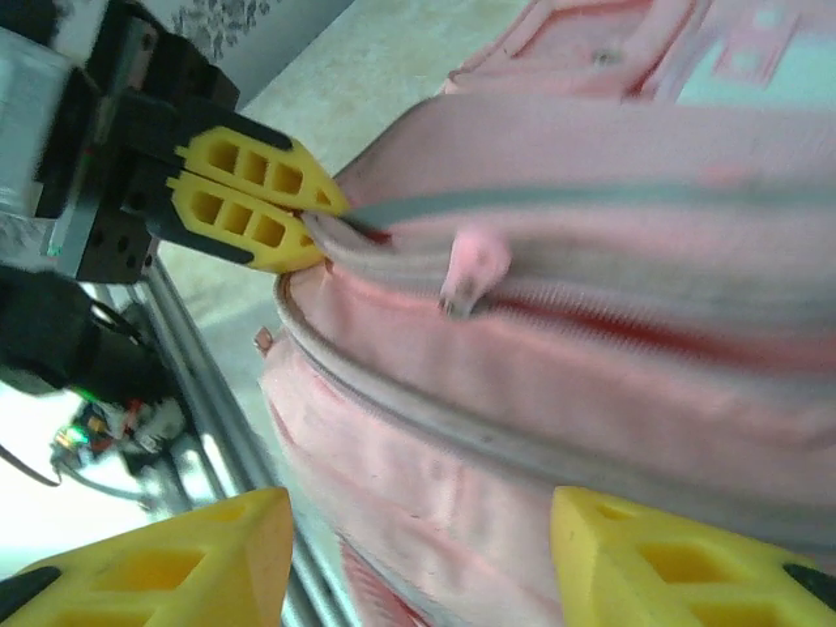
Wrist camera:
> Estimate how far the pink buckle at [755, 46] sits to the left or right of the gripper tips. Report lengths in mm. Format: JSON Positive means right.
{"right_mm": 166}
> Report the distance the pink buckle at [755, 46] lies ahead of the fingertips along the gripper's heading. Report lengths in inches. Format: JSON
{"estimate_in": 8.4}
